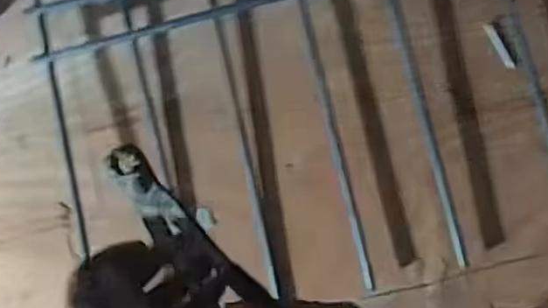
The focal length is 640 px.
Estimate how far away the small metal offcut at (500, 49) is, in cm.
65.5
